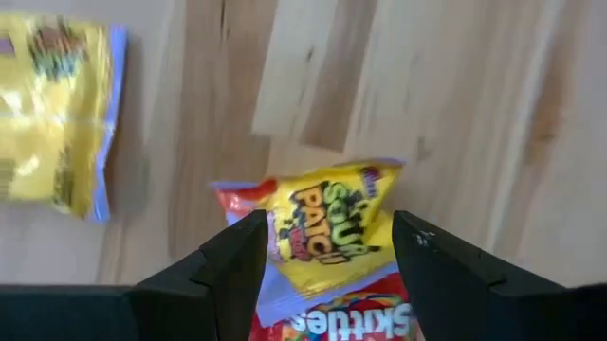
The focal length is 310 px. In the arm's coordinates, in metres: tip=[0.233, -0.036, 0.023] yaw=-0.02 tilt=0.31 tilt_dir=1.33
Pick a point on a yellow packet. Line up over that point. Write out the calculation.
Yellow packet: pixel (327, 223)
Where the gripper would land: (329, 220)
Error right in the image ≈ 0.000 m
Error up in the image ≈ -0.001 m
Image right, in the arm's axes = (cos(yaw), sin(yaw)) = (cos(-0.02), sin(-0.02)) = (1.000, -0.020)
Image up, in the arm's axes = (-sin(yaw), cos(yaw)) = (0.020, 1.000)
Move = error right × image right + error up × image up = 0.000 × (1.000, -0.020) + (-0.001) × (0.020, 1.000) = (0.000, -0.001) m
Target = tip + move = (0.233, -0.036) + (0.000, -0.001) = (0.233, -0.037) m
Length of the move = √(0.000² + (-0.001)²) = 0.001 m
Lined up before the move (within 0.02 m)? 0.001 < 0.02, so yes
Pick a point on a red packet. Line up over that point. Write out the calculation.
Red packet: pixel (356, 317)
Where the gripper would land: (329, 220)
Error right in the image ≈ 0.014 m
Error up in the image ≈ -0.046 m
Image right, in the arm's axes = (cos(yaw), sin(yaw)) = (cos(-0.02), sin(-0.02)) = (1.000, -0.020)
Image up, in the arm's axes = (-sin(yaw), cos(yaw)) = (0.020, 1.000)
Move = error right × image right + error up × image up = 0.014 × (1.000, -0.020) + (-0.046) × (0.020, 1.000) = (0.013, -0.046) m
Target = tip + move = (0.233, -0.036) + (0.013, -0.046) = (0.246, -0.082) m
Length of the move = √(0.013² + (-0.046)²) = 0.048 m
Lined up before the move (within 0.02 m)? 0.048 ≥ 0.02, so no
